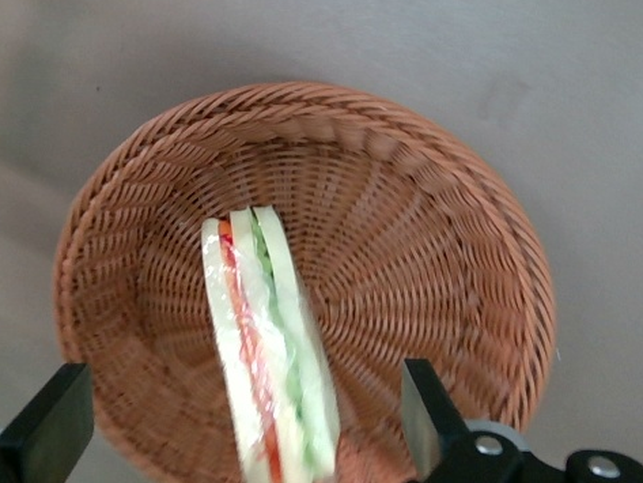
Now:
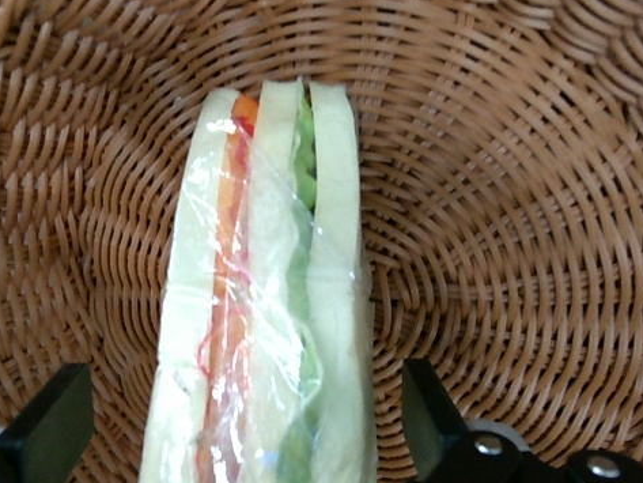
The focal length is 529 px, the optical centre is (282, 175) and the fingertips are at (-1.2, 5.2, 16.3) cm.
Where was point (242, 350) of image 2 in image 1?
[258, 348]
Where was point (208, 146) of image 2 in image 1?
[212, 255]
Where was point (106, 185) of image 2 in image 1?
[150, 280]
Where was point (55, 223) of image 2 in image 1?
[124, 309]
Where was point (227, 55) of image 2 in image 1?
[203, 195]
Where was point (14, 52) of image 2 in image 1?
[94, 231]
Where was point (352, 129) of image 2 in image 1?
[279, 232]
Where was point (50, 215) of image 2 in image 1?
[121, 306]
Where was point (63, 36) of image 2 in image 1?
[115, 213]
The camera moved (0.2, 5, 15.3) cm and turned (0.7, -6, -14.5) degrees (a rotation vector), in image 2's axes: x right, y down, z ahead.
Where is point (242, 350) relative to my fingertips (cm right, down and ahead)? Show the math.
Same point in image 1: (258, 348)
Lens distortion: small
Corrected for the turn = (258, 348) rotated by (-0.7, 6, 14.5) degrees = (269, 350)
Shift in x = 269 - 242 = 27 px
Pixels from centre = 269 - 282 = -13 px
Depth = (focal length * move right - pixels from centre * move ahead) / shift = (529 * 0.2 - (-13) * 15.3) / 27 = (105.8 - (-198.9)) / 27 = 304.7 / 27 = 11.3 cm
Right of the camera = (x - centre x) * depth / focal length = (242 - 282) * 11.3 / 529 = -0.9 cm
Down from the camera = (y - centre y) * depth / focal length = (350 - 175) * 11.3 / 529 = 3.7 cm
Offset = (right, down, depth) - fingertips = (-0.9, 3.7, 11.3) - (-1.2, 5.2, 16.3) = (0.3, -1.5, -5.0) cm
Between the fingers? no
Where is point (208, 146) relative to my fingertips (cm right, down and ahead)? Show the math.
Same point in image 1: (212, 255)
Lens distortion: small
Corrected for the turn = (212, 255) rotated by (-0.7, 6, 14.5) degrees = (249, 248)
Shift in y = 248 - 146 = 102 px
Pixels from centre = 248 - 175 = 73 px
Depth = (focal length * move down - pixels from centre * move ahead) / shift = (529 * 5 - 73 * 15.3) / 102 = (2645 - 1116.9) / 102 = 1528.1 / 102 = 15.0 cm
Right of the camera = (x - centre x) * depth / focal length = (208 - 282) * 15.0 / 529 = -2.1 cm
Down from the camera = (y - centre y) * depth / focal length = (146 - 175) * 15.0 / 529 = -0.8 cm
Offset = (right, down, depth) - fingertips = (-2.1, -0.8, 15.0) - (-1.2, 5.2, 16.3) = (-0.9, -6.0, -1.3) cm
Between the fingers? no
